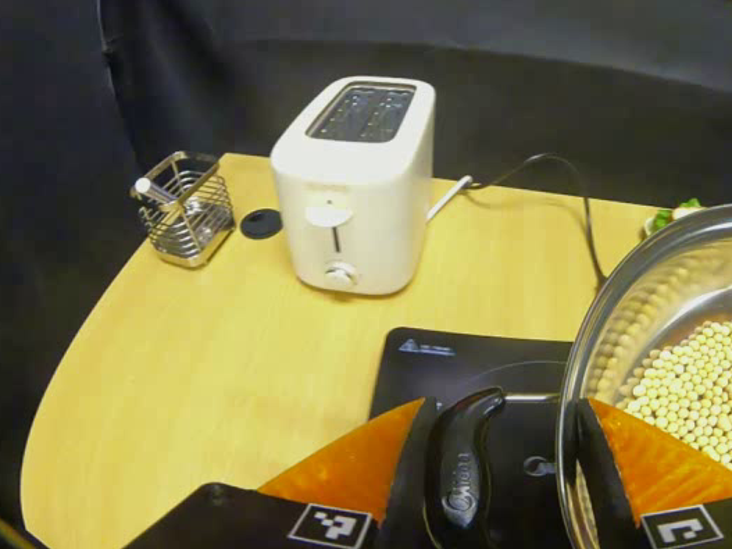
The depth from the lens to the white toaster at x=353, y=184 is 13 in.
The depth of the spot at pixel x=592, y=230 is 19 in.
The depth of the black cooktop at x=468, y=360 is 13 in.
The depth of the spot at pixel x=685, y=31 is 15 in.
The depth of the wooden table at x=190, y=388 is 14 in.
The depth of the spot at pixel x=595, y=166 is 22 in.
